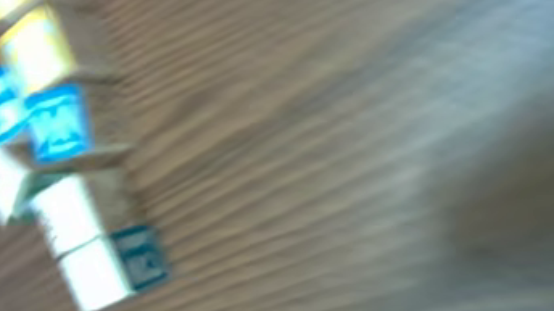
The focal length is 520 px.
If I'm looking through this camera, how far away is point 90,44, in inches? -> 10.3 inches.
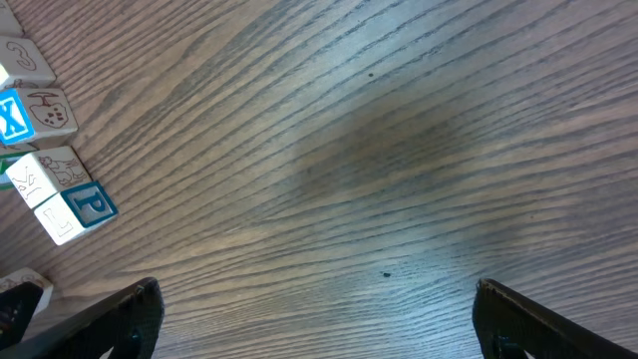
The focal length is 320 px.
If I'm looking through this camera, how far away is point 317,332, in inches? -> 9.0 inches.
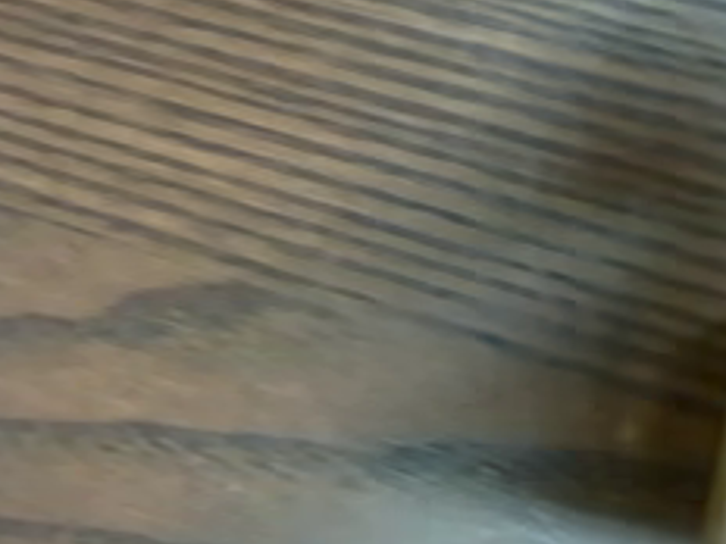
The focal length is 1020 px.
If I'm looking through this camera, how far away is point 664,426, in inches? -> 4.7 inches.
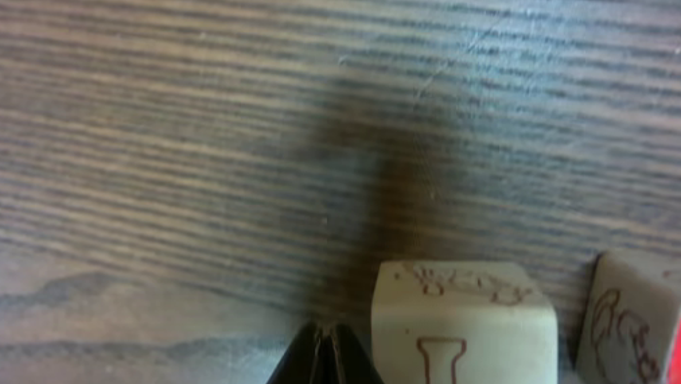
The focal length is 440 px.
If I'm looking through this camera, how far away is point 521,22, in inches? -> 3.7 inches.
